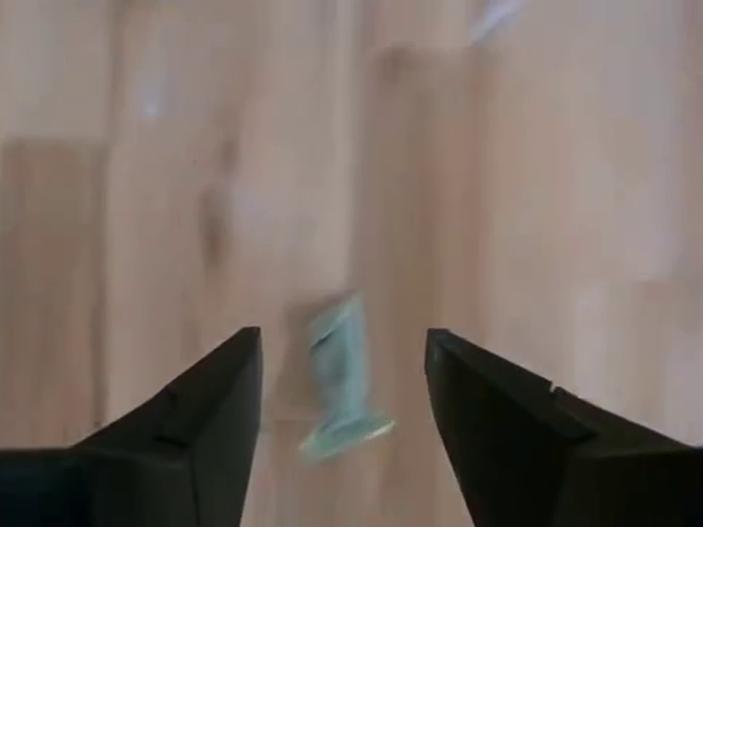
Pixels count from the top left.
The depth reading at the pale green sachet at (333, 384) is 0.172 m.
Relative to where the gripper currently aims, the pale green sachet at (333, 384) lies 0.001 m to the left and 0.045 m down.
